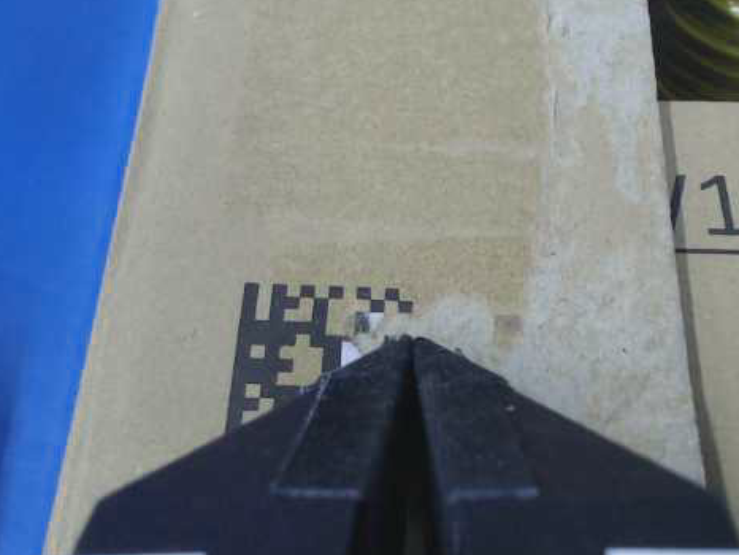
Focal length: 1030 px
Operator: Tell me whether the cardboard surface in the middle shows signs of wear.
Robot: Yes, it does.
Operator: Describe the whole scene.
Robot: Dark gripper fingers reach in from the bottom over a worn brown cardboard surface with torn, pale patches. Part of another brown surface with dark printing is visible on the right, and a bright area of a different colour fills the left side.
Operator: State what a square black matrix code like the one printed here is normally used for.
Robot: It stores data that a scanner or camera can read, often to identify or track an item.
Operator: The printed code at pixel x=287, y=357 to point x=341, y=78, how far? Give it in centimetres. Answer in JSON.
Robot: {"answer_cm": 6.3}
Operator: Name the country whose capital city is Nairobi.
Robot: Nairobi is the capital of Kenya.
